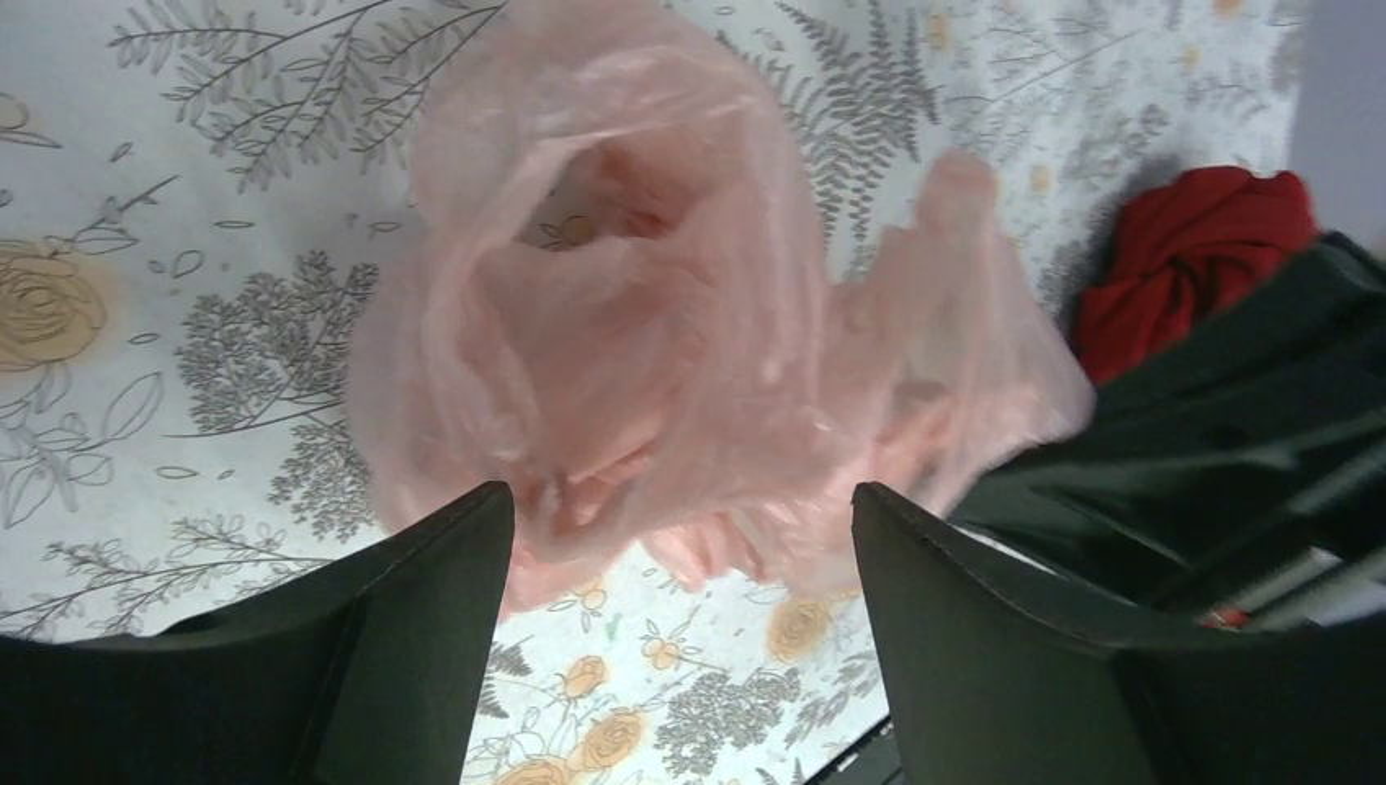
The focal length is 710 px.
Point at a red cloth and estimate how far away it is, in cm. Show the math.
Pixel: (1210, 229)
Endpoints: (1076, 323), (1295, 177)
Span in the image = sqrt((1295 - 1076)**2 + (323 - 177)**2) = 263 px
Physical span ~ 13.8 cm
Depth = focal length * physical span / span in the image = 710 * 13.8 / 263 = 37.3 cm
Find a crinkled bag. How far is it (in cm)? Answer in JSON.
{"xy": [648, 372], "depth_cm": 15.6}
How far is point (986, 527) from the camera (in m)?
0.21
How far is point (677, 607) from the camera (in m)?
0.30
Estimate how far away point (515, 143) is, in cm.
13.9
